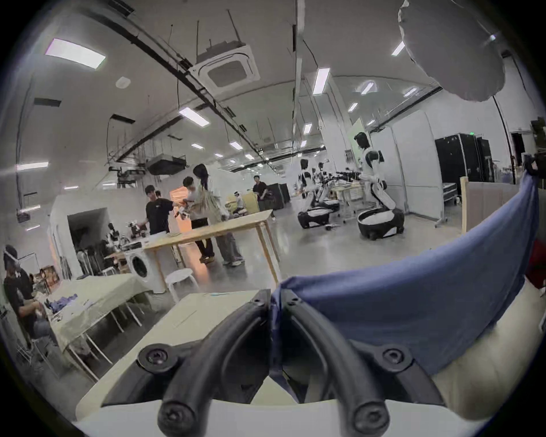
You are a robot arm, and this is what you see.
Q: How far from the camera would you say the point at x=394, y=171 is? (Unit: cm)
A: I'd say 268 cm.
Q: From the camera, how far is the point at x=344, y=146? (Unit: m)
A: The point at x=344, y=146 sits about 4.98 m away.
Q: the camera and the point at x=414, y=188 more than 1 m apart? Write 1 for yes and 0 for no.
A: 1
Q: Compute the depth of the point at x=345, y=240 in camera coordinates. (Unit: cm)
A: Looks like 241 cm.
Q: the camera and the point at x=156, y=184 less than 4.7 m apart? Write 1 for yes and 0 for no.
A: 0
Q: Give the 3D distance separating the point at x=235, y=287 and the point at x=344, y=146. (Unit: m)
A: I get 5.42 m.
